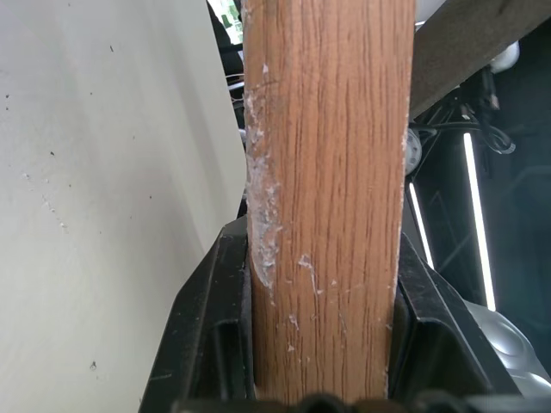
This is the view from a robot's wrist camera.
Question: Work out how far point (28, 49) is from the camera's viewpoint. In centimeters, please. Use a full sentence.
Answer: The distance between the lens and point (28, 49) is 15.8 cm.

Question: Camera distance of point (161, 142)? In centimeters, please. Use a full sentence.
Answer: The z-distance from the camera to point (161, 142) is 27.6 cm.

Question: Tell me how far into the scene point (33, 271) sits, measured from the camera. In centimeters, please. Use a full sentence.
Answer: Seen from the camera, point (33, 271) lies at a depth of 14.2 cm.

